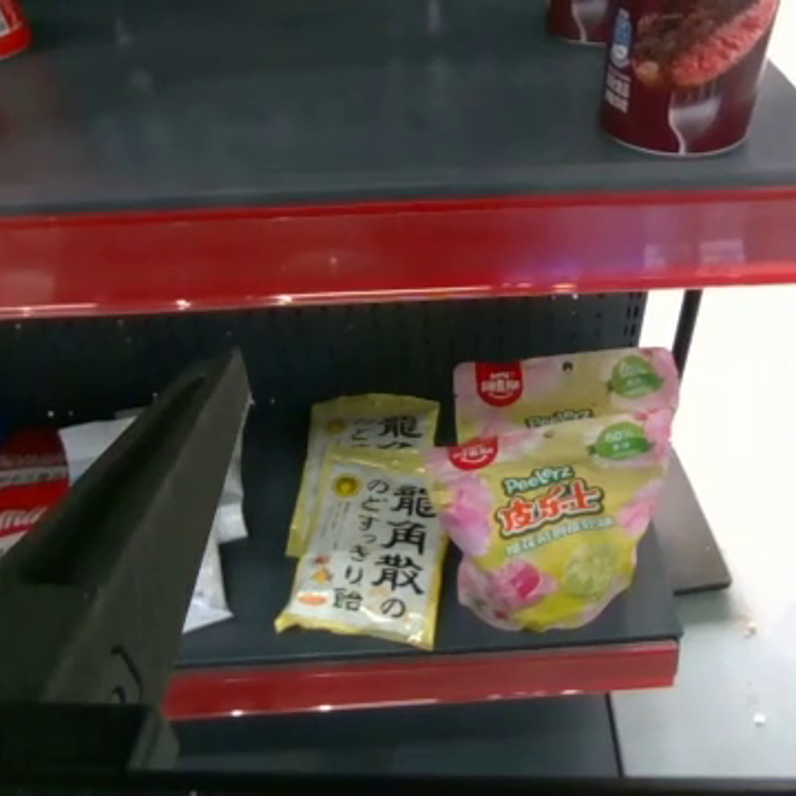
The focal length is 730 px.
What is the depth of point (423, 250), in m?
0.294
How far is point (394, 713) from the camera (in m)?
1.001
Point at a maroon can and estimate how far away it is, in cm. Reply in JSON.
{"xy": [686, 56], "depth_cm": 27.9}
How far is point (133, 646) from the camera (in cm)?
8.4
